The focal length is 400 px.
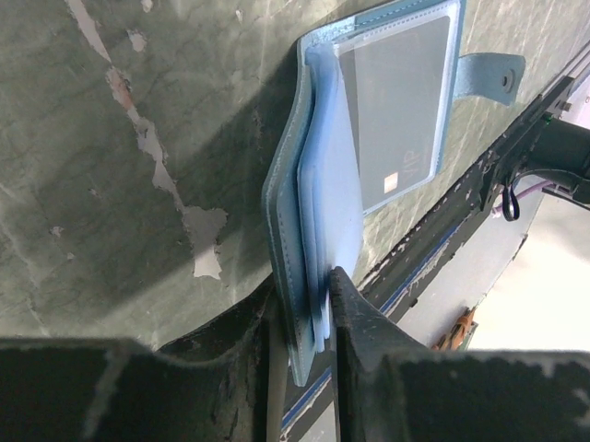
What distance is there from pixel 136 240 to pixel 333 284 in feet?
0.20

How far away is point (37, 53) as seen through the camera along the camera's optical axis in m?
0.09

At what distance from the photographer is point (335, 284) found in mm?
118

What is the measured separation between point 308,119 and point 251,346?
7.8 cm

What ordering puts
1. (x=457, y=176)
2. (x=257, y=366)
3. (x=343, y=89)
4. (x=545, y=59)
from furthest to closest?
(x=545, y=59) > (x=457, y=176) > (x=343, y=89) > (x=257, y=366)

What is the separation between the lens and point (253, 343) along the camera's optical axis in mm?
80

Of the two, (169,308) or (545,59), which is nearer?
(169,308)

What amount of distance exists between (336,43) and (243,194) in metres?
0.06

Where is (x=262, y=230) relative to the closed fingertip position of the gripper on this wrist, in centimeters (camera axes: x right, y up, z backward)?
(-1.9, 1.4, -1.9)

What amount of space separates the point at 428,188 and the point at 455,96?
0.249 ft

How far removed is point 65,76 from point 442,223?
312 millimetres

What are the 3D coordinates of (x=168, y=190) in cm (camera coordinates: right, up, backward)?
(-3.9, 0.9, -12.5)

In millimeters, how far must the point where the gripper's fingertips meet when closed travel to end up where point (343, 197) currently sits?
30

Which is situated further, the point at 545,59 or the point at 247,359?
the point at 545,59

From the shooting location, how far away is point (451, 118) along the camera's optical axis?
0.26 metres

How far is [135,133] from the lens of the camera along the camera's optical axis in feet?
0.36

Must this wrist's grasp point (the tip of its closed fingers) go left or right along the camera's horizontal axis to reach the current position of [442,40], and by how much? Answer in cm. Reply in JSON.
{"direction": "right", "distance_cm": 5.8}

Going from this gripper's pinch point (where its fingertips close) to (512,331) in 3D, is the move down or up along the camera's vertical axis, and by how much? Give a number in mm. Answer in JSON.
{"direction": "down", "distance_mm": 263}

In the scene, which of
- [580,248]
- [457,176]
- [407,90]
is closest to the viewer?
[407,90]

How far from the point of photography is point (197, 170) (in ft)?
0.43

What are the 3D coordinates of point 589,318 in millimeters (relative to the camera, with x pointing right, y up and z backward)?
(716, -237, -902)

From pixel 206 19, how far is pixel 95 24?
2.9 centimetres

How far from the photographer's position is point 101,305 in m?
0.13

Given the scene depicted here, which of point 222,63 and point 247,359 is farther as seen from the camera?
point 222,63

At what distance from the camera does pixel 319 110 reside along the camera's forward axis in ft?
0.42

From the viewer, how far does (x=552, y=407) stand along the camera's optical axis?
0.03 metres

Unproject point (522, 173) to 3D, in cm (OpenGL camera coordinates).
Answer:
(24.9, 5.2, -41.6)
